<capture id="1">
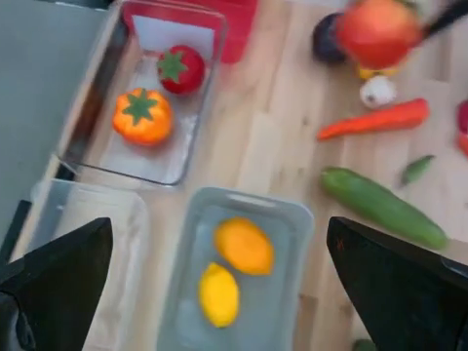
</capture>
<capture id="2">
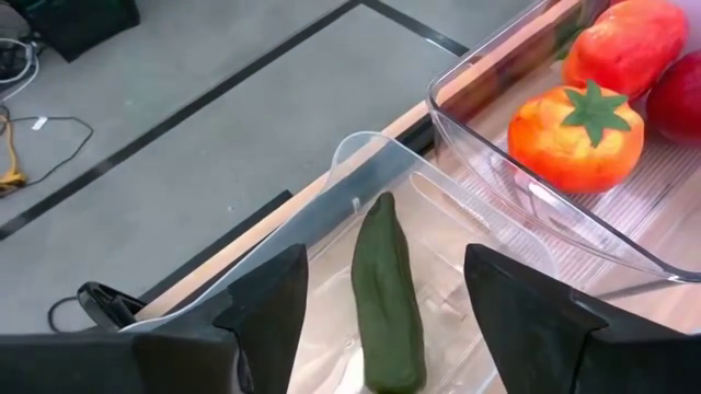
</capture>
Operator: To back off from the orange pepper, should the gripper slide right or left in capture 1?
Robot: Right
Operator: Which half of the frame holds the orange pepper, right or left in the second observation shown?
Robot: Right
